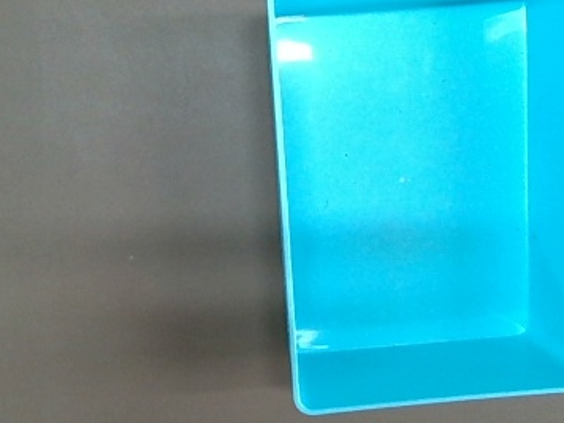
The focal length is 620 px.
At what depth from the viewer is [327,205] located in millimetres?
550

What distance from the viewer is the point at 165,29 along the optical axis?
0.513 metres

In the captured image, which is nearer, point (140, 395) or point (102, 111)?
point (102, 111)

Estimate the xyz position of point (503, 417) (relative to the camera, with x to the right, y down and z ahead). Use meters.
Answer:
(0.206, 0.194, 0.596)

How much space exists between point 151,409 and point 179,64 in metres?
0.313

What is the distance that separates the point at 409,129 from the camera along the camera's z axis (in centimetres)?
54.9

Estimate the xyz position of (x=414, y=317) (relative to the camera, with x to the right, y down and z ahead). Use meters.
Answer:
(0.119, 0.097, 0.574)

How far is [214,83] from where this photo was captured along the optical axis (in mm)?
524

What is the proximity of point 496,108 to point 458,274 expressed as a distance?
0.151 meters

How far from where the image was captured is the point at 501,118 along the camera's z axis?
1.831 feet

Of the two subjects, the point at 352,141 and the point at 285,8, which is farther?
the point at 352,141

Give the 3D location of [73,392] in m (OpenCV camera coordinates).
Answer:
(-0.191, 0.166, 0.544)

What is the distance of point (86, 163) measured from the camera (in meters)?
0.519

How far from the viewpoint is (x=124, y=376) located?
21.57 inches

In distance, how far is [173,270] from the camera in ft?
1.774

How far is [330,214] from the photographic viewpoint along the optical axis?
551 millimetres

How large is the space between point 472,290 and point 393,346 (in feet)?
0.288

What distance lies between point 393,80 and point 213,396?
0.326m

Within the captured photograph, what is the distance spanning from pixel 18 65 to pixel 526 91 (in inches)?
17.32

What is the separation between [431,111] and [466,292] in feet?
0.548
